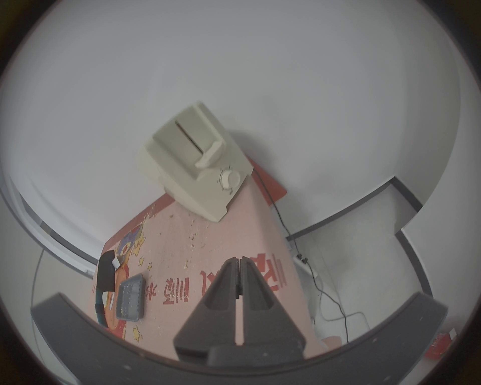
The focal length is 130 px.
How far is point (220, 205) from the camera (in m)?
0.20
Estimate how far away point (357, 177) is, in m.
0.50
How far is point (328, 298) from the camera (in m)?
0.56
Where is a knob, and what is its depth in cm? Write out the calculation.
Location: (229, 177)
Edges: (220, 179), (240, 179)
Span in the image = 240 − 220 = 20 px
True span ≈ 3.1 cm
Distance from the camera = focal length × true span / span in the image = 130 × 3.1 / 20 = 20.1 cm
